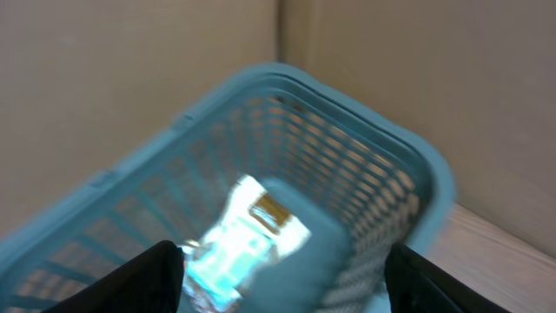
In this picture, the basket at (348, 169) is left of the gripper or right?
right

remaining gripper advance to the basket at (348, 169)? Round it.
30 centimeters

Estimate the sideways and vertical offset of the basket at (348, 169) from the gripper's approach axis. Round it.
right: 10 centimeters, down: 13 centimeters

